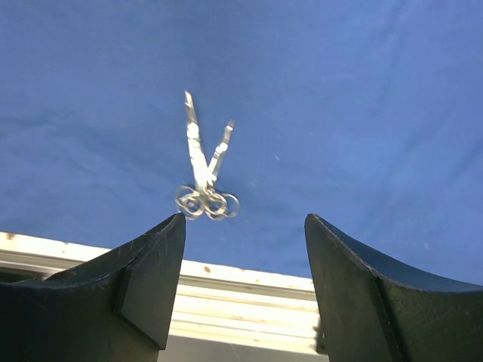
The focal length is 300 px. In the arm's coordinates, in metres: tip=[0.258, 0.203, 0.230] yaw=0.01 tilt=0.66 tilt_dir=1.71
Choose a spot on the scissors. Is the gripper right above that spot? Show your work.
Scissors: at (200, 200)
Where the gripper would land: (265, 162)
Offset right in the image ≈ -0.080 m
Offset up in the image ≈ -0.048 m
Image right, in the arm's axes = (cos(yaw), sin(yaw)) = (cos(0.01), sin(0.01)) = (1.000, 0.010)
Image up, in the arm's axes = (-sin(yaw), cos(yaw)) = (-0.010, 1.000)
Move = offset right × image right + offset up × image up = -0.080 × (1.000, 0.010) + (-0.048) × (-0.010, 1.000) = (-0.080, -0.049) m
New position = tip + move = (0.258, 0.203) + (-0.080, -0.049) = (0.178, 0.154) m
Length of the move = √((-0.080)² + (-0.049)²) = 0.094 m
Lined up (within 0.02 m)? 0.094 ≥ 0.02, so no
